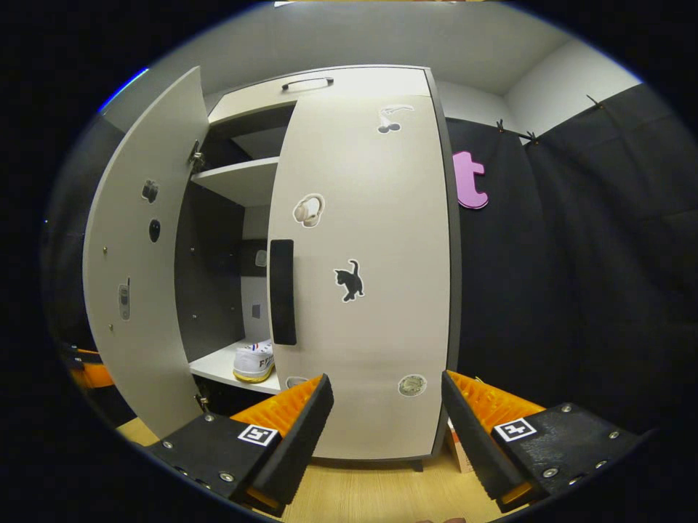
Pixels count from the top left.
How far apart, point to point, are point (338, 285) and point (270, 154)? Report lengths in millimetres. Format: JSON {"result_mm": 606}
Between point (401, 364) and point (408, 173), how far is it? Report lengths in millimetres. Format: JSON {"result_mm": 301}
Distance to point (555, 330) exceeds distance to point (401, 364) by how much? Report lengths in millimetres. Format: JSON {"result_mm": 321}
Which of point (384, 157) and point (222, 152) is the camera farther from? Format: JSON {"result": "point (222, 152)"}
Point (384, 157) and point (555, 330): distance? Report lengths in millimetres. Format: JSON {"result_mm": 938}
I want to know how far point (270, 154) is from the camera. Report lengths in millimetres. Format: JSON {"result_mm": 645}
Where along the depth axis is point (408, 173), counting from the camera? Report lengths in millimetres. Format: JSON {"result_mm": 299}
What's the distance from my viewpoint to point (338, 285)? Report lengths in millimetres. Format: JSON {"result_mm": 287}
